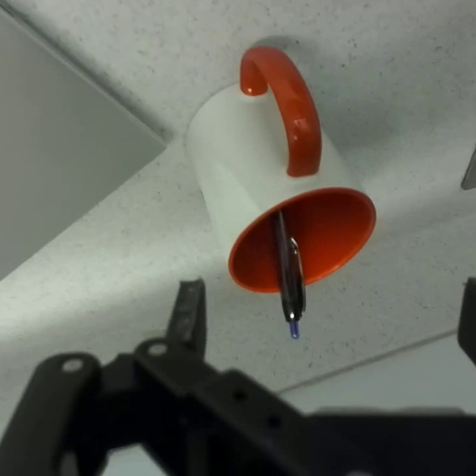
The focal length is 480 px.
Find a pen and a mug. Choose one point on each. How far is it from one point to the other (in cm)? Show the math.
Pen: at (291, 284), depth ≈ 27.4 cm
Mug: at (241, 151), depth ≈ 25.2 cm
Gap in the image plane ≈ 7.7 cm
Depth gap = 27.4 - 25.2 = 2.2 cm
Straight-line distance = √(gap in the image plane² + depth gap²) = √(7.7² + 2.2²) = 8.0 cm
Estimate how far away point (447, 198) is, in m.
0.45
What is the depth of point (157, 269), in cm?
40.1
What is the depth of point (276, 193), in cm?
22.8
